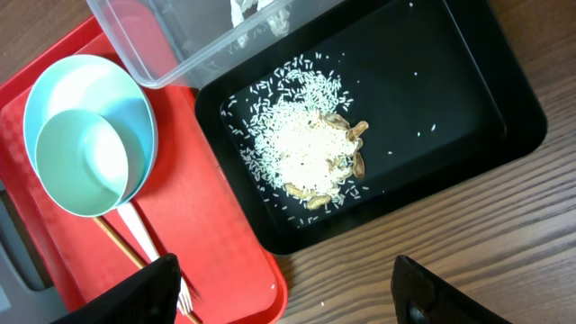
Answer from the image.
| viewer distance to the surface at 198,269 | 35.2 cm |
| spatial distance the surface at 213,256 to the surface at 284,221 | 9.9 cm |
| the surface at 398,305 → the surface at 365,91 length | 23.5 cm |
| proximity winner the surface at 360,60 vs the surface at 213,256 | The surface at 360,60 |
